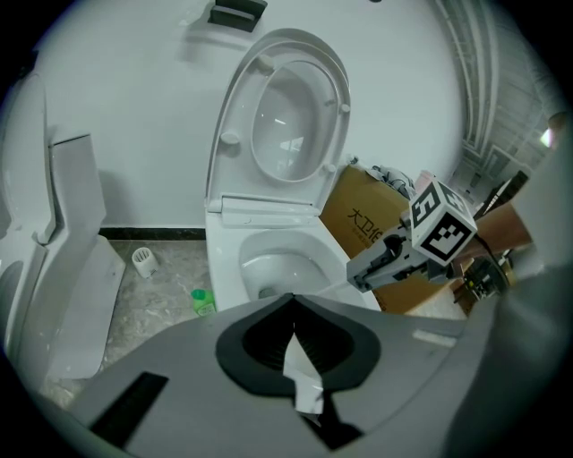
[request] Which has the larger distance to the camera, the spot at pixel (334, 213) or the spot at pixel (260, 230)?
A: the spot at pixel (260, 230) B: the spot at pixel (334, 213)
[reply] B
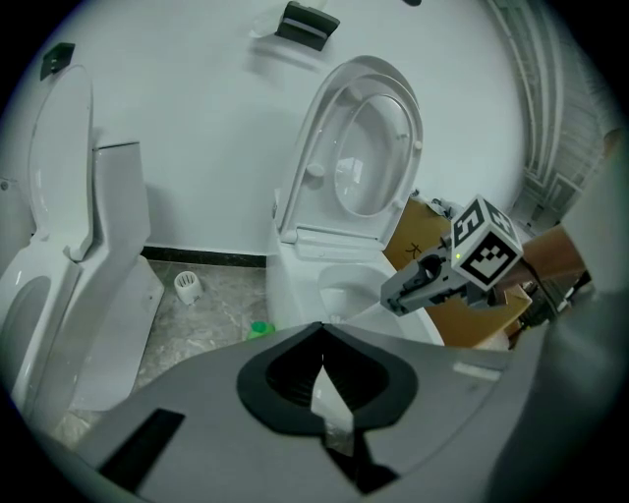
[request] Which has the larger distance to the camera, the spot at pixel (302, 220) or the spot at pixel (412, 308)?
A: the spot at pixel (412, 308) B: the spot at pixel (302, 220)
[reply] B
